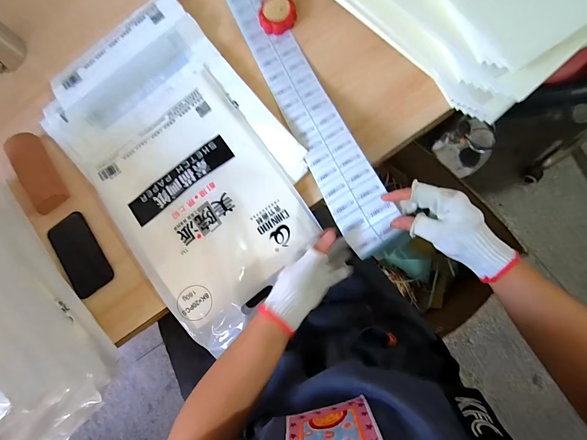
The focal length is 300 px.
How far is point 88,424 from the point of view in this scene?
1243mm

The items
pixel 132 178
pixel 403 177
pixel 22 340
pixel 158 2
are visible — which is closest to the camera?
pixel 22 340

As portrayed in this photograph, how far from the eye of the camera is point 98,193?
53.1cm

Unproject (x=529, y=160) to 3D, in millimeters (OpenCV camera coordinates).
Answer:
(910, -230, 1273)

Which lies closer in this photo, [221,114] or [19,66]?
[221,114]

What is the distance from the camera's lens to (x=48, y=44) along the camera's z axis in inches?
24.49

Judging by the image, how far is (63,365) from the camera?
1.290ft

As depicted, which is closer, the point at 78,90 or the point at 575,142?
the point at 78,90

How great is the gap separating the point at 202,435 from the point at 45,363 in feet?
0.769

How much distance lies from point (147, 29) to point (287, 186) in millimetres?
406

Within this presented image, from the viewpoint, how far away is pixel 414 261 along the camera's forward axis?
39.84 inches

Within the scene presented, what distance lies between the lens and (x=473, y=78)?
16.41 inches

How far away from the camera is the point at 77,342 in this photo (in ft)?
1.499

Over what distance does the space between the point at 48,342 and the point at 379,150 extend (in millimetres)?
580

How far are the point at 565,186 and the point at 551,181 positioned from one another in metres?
0.054

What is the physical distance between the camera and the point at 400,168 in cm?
102.1

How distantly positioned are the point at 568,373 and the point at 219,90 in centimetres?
61.6

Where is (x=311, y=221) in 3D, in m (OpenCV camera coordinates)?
(0.026, 0.003, 0.500)

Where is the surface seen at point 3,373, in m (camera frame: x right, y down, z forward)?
(-0.328, 0.173, 0.312)

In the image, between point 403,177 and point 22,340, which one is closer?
point 22,340

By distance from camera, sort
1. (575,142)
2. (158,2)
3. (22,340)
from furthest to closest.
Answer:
(575,142)
(158,2)
(22,340)

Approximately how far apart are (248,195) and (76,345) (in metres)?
0.362

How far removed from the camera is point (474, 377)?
117.3cm
